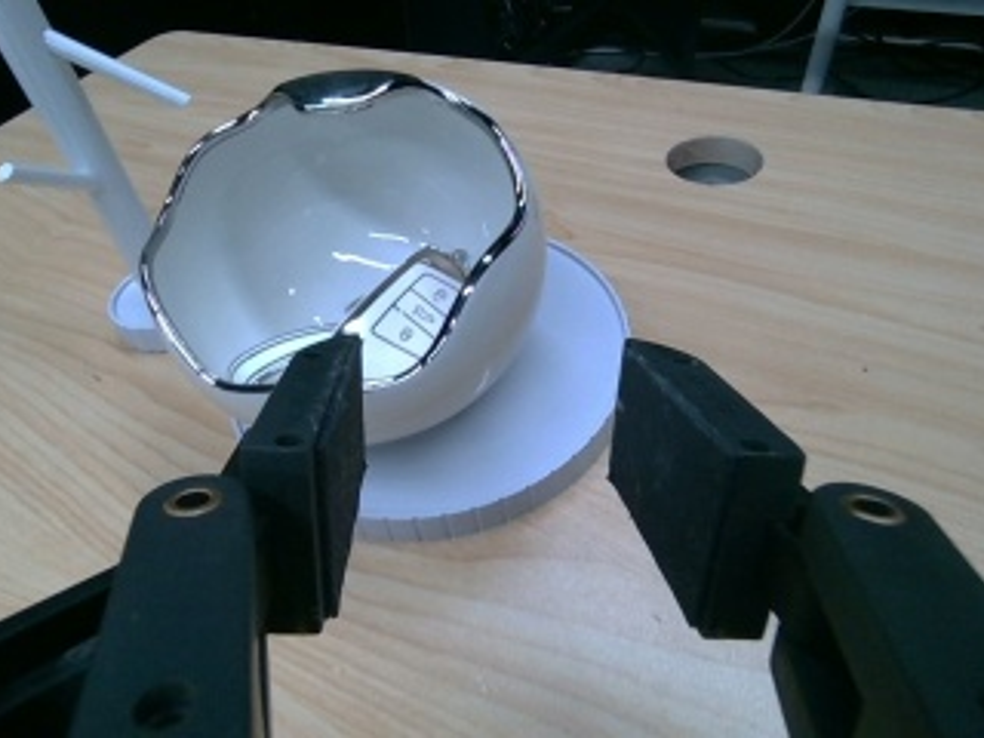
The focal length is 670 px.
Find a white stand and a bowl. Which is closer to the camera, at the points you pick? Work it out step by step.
White stand: at (41, 53), depth: about 24.7 cm
Bowl: at (349, 222), depth: about 27.9 cm
Compare the depths: 24.7 < 27.9
Closer: white stand
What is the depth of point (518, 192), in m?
0.206
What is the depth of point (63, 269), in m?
0.392
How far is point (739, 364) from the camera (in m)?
0.267
